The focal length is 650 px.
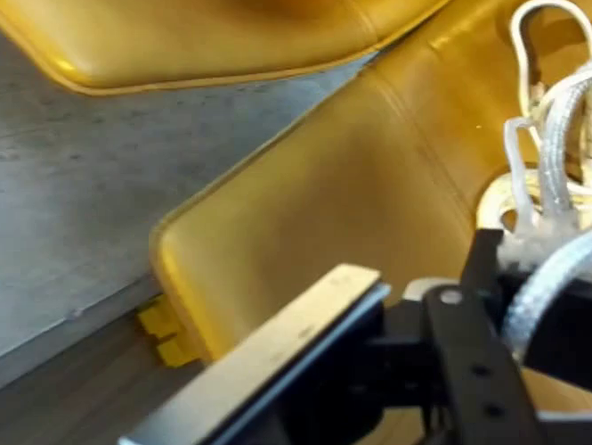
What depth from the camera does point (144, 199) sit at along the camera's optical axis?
25.98 inches

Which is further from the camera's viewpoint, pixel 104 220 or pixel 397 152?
pixel 104 220

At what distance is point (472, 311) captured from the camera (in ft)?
0.375

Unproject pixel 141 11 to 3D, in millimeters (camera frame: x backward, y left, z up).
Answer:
(-392, 89, 124)

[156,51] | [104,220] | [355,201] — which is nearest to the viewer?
[156,51]

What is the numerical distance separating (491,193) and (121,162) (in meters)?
0.355

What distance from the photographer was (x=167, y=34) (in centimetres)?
39.3

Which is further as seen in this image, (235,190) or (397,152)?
(397,152)

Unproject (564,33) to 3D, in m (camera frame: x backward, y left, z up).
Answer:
(-0.473, -0.204, 0.144)

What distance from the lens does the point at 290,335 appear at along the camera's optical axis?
0.116 meters

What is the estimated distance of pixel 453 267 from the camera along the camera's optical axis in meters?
0.528

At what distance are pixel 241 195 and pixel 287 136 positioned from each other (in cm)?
7.4

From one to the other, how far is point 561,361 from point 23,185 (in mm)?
519

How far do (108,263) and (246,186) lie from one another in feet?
0.764

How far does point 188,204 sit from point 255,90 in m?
0.515

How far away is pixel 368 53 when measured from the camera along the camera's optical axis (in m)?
0.517

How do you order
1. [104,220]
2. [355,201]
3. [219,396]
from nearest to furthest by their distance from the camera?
1. [219,396]
2. [355,201]
3. [104,220]

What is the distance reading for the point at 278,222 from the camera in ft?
1.374

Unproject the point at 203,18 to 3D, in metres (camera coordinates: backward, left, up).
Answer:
(-0.422, 0.058, 0.130)

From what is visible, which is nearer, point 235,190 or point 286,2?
point 235,190

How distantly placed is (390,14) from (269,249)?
22.8 cm

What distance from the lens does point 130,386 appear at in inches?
54.56

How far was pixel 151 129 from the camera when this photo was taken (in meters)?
0.704
